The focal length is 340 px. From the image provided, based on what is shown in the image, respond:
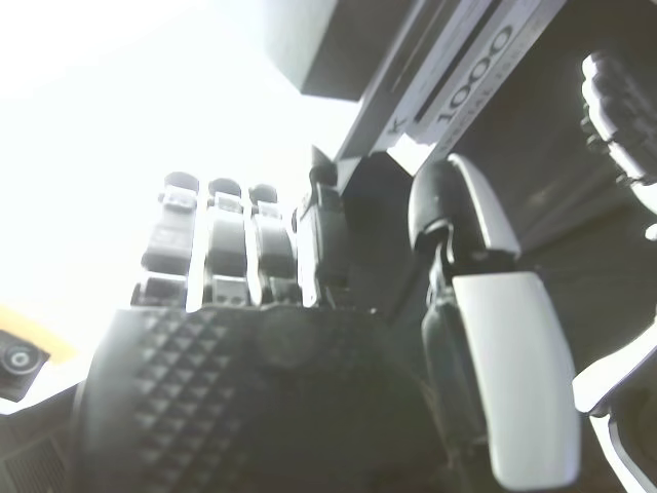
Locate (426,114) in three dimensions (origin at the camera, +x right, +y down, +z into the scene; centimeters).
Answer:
(5.4, -9.6, 20.9)

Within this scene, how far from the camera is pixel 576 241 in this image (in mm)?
848

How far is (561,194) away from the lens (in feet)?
2.72

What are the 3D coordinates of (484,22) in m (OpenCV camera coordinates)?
(0.075, -0.129, 0.173)

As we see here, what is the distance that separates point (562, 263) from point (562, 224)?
0.347 feet

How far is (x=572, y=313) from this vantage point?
919mm

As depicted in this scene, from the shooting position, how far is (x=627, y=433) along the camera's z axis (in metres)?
0.55

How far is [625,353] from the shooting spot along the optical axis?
543 mm

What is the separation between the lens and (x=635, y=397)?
1.856 ft

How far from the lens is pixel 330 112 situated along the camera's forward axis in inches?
6.61

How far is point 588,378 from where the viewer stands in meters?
0.58

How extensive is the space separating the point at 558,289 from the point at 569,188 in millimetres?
272

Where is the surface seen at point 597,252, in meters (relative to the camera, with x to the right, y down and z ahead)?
(0.639, -0.047, 0.828)

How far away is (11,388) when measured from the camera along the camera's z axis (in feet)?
0.70
